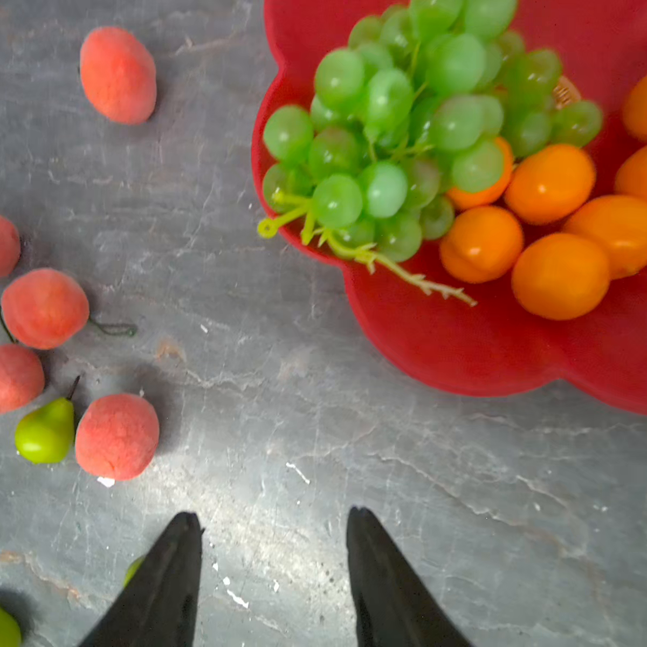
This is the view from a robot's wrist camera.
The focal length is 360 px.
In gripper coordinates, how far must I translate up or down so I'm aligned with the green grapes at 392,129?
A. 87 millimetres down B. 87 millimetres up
B. 87 millimetres up
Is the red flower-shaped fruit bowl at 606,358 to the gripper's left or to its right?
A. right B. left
A. right
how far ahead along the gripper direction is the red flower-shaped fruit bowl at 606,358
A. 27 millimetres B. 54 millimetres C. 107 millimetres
B. 54 millimetres
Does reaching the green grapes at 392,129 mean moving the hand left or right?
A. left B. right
B. right
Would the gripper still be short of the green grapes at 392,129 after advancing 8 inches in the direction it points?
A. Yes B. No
B. No
